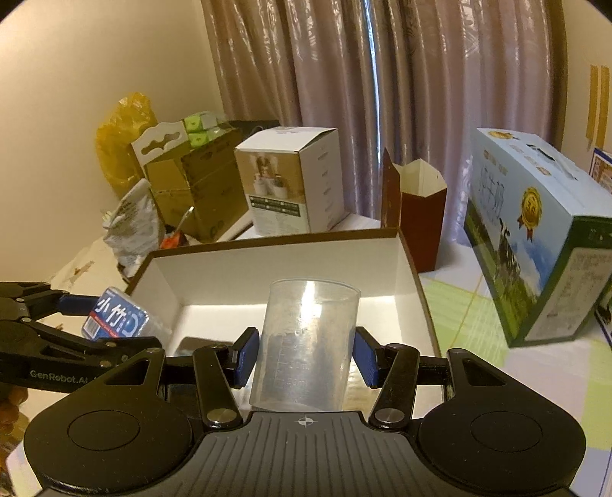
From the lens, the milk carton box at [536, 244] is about 23.5 cm away.
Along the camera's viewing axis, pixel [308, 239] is 34.2 cm out.
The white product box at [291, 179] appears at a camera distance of 42.8 cm.
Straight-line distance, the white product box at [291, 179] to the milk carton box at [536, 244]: 35.0 cm.
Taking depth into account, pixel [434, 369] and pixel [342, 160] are 144.1 cm apart.
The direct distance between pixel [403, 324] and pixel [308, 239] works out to 16.0 cm.
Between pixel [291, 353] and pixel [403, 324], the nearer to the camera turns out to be pixel [291, 353].
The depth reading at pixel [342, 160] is 140.0 cm.
